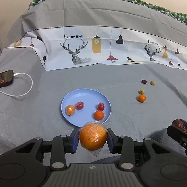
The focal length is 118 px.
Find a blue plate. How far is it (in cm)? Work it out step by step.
Pixel: (81, 96)
Edges: (61, 111), (109, 102)
Apparent size = sqrt((109 - 61)^2 + (111 - 102)^2) = 49 px
Actual size ≈ 19.8 cm
Distance = focal length * actual size / apparent size = 118 * 19.8 / 49 = 47.7 cm
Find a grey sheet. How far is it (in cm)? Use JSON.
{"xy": [128, 73], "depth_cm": 68.0}
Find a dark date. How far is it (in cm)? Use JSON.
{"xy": [144, 81], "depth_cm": 63.3}
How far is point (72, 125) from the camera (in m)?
0.417
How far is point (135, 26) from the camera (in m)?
0.672
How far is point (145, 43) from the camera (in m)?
0.751
